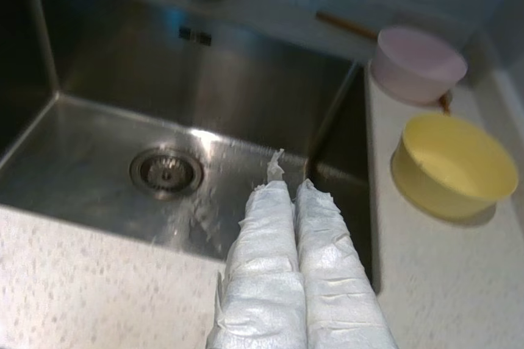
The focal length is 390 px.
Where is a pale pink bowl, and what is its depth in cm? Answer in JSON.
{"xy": [418, 63], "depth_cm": 50.4}
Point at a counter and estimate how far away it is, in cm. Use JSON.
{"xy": [457, 317], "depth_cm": 32.1}
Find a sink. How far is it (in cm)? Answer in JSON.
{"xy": [104, 165], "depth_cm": 63.7}
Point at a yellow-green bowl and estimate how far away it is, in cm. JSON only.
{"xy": [454, 165], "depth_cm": 42.3}
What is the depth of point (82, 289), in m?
0.27
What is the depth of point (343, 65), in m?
0.58
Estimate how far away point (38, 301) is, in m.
0.26
